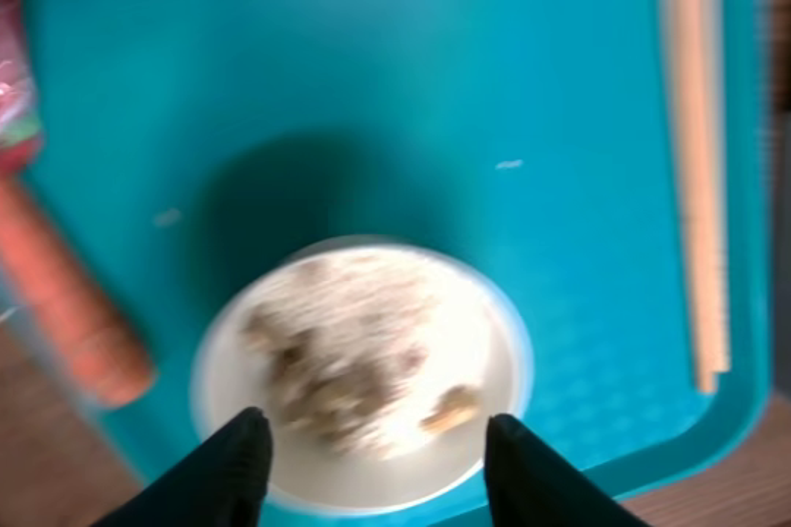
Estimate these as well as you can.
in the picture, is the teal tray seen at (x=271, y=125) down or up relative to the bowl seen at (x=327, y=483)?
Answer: up
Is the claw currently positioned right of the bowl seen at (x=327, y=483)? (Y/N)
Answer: Y
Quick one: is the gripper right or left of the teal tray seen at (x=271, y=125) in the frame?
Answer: right
